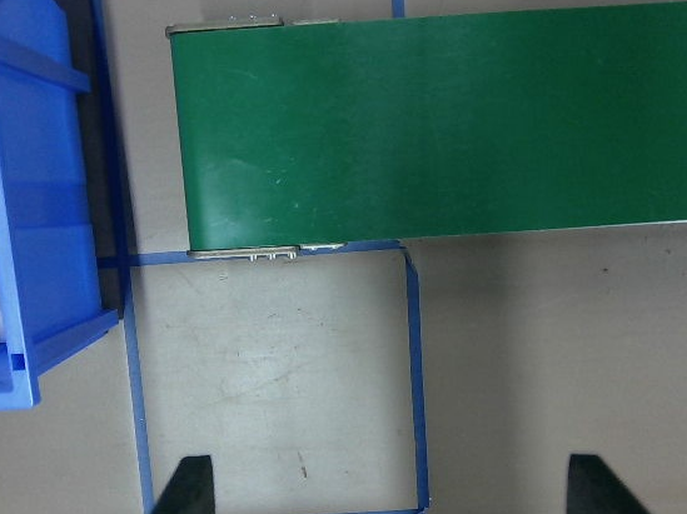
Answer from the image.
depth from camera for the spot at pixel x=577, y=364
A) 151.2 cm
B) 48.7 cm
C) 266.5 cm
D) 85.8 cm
B) 48.7 cm
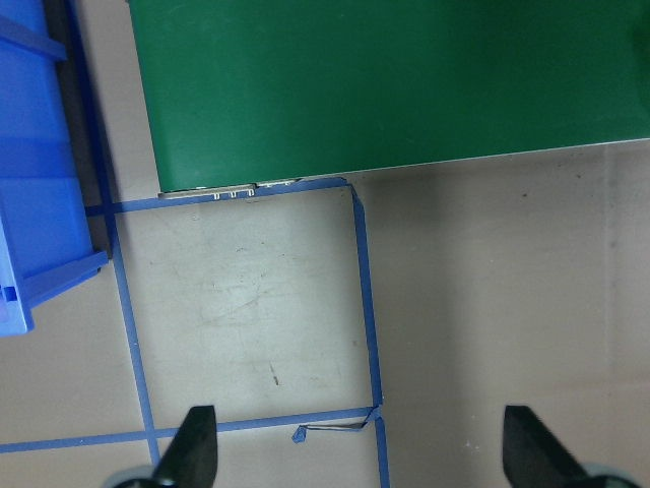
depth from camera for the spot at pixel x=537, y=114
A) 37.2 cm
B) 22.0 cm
A) 37.2 cm
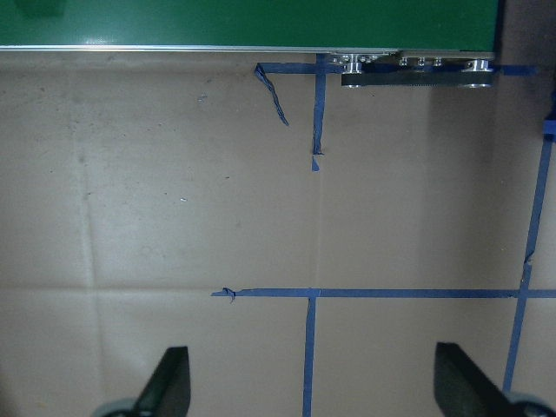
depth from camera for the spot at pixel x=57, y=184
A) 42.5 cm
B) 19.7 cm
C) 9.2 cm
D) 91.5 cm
A) 42.5 cm
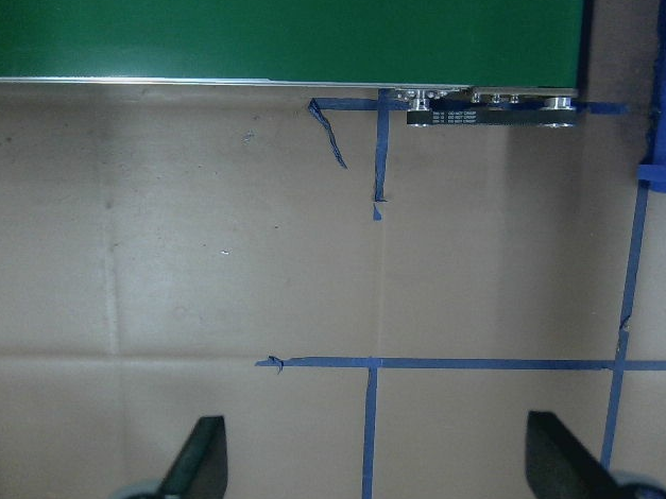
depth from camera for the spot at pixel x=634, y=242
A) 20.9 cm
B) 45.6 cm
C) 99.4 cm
B) 45.6 cm
